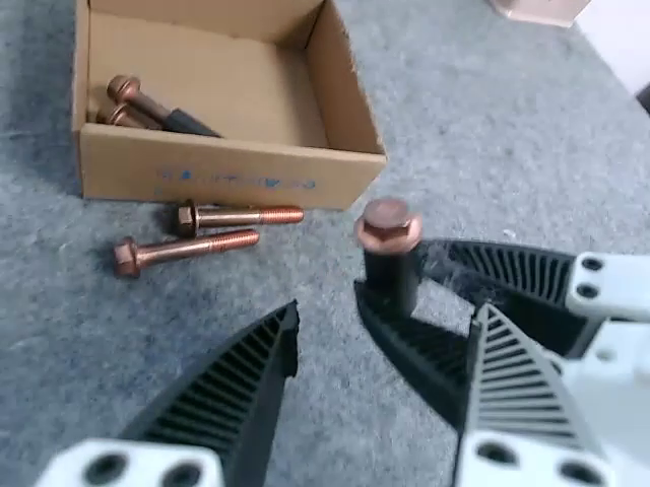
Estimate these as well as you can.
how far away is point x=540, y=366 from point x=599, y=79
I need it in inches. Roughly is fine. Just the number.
23
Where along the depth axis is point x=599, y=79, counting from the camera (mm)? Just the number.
554
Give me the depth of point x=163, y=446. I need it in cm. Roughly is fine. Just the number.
8
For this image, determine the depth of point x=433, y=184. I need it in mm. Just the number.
344
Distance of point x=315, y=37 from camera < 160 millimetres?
No
